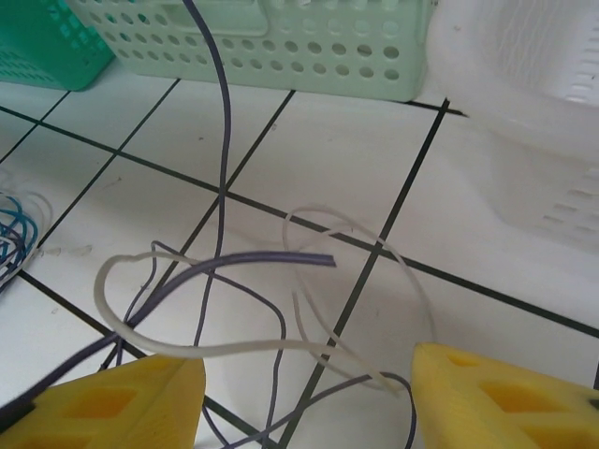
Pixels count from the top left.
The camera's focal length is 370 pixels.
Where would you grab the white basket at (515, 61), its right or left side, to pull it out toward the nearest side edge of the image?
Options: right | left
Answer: right
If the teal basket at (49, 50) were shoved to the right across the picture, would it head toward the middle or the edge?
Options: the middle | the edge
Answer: the middle
